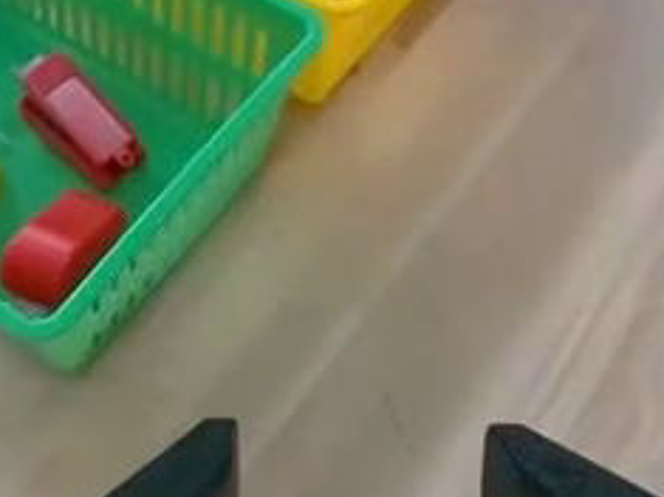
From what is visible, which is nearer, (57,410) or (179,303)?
(57,410)

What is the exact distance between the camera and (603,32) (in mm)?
328

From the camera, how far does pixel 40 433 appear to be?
0.773ft

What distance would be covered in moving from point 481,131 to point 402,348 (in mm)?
83

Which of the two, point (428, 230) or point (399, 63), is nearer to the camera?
point (428, 230)

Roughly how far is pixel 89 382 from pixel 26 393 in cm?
1.7

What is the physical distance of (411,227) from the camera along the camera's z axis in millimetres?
280

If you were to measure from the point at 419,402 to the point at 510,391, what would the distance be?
2.6cm

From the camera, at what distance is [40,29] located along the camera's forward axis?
0.302 metres

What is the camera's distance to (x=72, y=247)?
238 millimetres

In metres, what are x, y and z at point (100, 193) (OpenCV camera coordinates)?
(-0.070, -0.016, 0.274)

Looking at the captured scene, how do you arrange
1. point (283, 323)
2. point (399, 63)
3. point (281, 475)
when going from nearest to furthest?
point (281, 475), point (283, 323), point (399, 63)

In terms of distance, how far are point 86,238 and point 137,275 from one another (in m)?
0.020

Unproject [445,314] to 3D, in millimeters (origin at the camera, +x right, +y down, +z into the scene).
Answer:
(32, 19, 264)

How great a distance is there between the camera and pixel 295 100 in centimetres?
30.2

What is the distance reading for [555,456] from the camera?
0.094 meters

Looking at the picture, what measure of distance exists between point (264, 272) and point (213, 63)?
63 millimetres

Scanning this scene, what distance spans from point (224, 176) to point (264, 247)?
29 mm

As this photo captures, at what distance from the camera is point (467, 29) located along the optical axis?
32.4 cm

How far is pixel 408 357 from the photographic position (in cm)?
25.6

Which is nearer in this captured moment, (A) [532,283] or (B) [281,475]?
(B) [281,475]

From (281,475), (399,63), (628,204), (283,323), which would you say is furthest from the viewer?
(399,63)

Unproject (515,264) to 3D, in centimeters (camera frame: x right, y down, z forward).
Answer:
(5.4, 0.5, 27.6)
